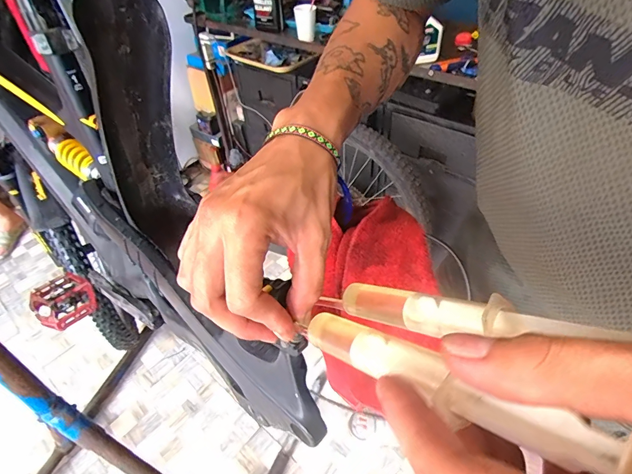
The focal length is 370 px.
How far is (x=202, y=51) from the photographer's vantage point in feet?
5.123

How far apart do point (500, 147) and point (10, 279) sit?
6.721 feet

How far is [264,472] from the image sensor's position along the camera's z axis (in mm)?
1104

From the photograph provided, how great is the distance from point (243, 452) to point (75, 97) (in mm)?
1098

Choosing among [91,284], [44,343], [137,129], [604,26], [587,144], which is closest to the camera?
[604,26]

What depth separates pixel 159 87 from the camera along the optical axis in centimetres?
42.4

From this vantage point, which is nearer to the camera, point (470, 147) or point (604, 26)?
point (604, 26)

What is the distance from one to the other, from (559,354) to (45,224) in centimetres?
102.1

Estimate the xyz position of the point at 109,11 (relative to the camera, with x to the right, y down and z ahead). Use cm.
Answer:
(-18.8, -20.5, 33.0)

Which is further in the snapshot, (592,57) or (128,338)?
(128,338)

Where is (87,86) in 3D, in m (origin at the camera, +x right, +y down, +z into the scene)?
(-0.305, -0.201, 0.485)

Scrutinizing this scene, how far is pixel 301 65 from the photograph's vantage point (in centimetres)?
137.5

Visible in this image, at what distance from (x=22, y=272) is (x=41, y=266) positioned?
7.7cm

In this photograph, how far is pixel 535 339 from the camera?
0.375ft

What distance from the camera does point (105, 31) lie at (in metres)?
0.340

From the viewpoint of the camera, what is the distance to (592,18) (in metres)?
0.189

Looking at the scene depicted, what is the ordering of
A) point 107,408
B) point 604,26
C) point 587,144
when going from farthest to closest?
point 107,408
point 587,144
point 604,26

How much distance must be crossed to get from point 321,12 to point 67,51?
41.63 inches

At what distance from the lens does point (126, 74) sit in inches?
15.36

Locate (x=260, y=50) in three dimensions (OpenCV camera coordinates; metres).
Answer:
(-0.221, -0.746, 1.463)

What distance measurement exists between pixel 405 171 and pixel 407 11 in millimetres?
794

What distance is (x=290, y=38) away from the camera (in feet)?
4.185

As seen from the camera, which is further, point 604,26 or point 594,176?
point 594,176
